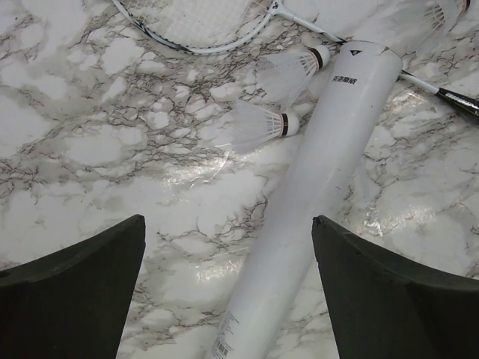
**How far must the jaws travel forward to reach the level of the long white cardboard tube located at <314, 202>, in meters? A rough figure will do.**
0.09 meters forward.

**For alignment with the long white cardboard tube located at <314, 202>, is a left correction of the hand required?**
No

